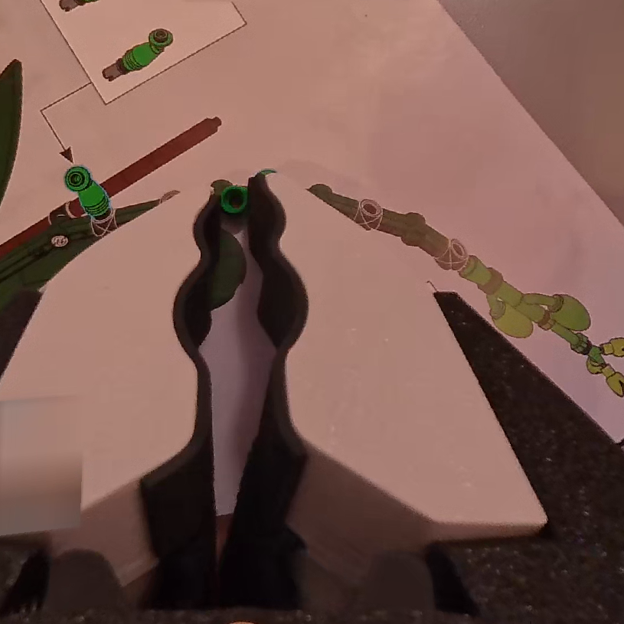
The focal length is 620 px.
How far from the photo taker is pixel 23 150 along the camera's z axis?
139 millimetres

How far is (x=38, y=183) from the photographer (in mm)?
138

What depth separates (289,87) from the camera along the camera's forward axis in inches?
5.86

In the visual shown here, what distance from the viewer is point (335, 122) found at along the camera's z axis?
0.488 ft

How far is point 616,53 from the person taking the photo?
15.9cm
